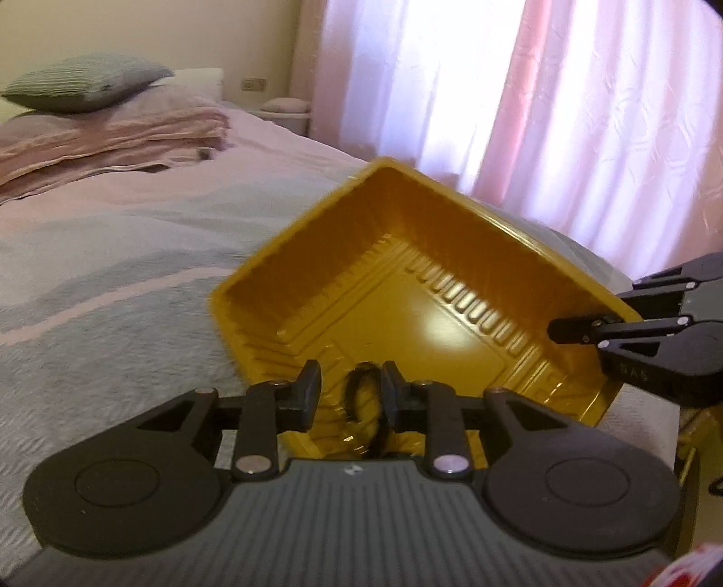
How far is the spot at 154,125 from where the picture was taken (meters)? Depth: 0.630 m.
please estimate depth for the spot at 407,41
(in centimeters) I'd estimate 121.8 cm.
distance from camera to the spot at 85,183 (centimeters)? 53.0 cm from the camera.
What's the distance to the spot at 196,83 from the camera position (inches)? 55.6 in or so.
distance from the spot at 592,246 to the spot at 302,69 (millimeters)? Best guess: 1827 mm.
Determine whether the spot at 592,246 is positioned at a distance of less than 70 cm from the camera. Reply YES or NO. NO
